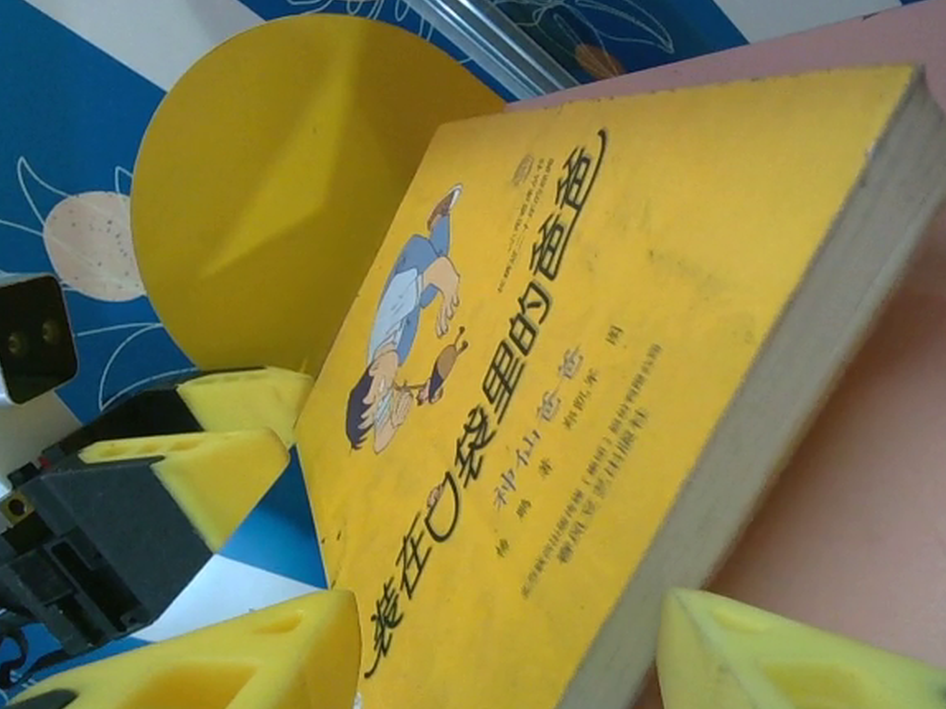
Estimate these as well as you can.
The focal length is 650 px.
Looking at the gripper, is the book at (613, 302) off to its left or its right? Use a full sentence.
With respect to the fingers, the book at (613, 302) is located on the right.
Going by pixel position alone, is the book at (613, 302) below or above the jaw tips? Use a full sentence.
The book at (613, 302) appears above the jaw tips in the image.
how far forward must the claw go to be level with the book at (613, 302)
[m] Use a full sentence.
Measured along the approach axis, the fingertips are short of the book at (613, 302) by 0.05m.
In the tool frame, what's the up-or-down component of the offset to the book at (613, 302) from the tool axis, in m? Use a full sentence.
The up/down move of the end effector in its own frame that lines it up with the book at (613, 302) is 0.03m up.
